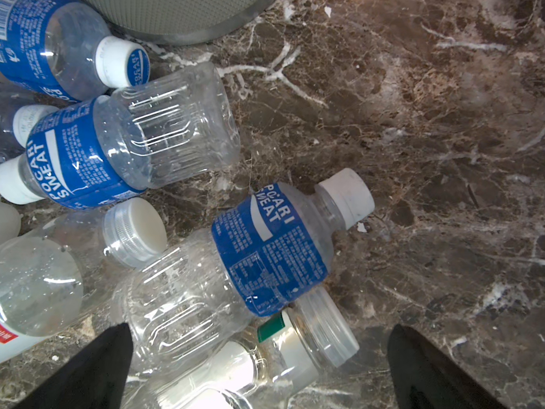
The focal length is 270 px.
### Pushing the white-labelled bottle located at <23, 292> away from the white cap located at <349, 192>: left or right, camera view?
left

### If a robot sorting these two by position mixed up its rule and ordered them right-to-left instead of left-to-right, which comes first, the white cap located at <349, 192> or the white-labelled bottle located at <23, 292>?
the white cap

